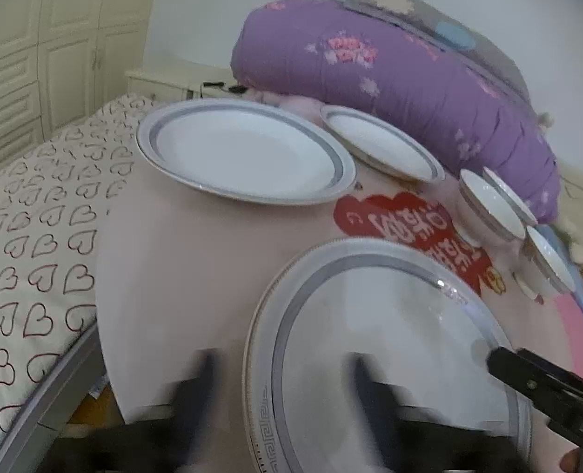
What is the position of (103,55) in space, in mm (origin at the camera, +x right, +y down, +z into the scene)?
(-1122, -1185, 1308)

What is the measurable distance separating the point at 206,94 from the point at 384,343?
155.3 centimetres

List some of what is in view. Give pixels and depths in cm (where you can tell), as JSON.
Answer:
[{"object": "purple quilt", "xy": [398, 71], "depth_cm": 48.2}, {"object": "large grey-rimmed plate", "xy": [387, 371]}]

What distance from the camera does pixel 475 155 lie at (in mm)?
502

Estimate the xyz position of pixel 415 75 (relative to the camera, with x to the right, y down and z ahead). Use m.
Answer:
(0.238, -0.322, 0.481)

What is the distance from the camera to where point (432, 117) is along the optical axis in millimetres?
493

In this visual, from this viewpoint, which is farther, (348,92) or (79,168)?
(79,168)

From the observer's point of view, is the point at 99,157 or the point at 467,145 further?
the point at 99,157

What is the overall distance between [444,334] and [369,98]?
1.516 ft

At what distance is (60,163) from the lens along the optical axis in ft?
2.642

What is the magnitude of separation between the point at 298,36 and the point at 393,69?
19.4cm

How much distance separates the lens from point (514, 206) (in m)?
0.372

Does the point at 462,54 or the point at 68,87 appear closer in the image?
the point at 462,54

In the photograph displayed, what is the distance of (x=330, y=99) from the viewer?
537 mm

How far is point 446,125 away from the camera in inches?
19.37

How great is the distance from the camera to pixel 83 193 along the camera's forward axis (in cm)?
74.8

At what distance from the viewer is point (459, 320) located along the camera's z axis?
0.660ft

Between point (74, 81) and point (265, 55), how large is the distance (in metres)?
1.498
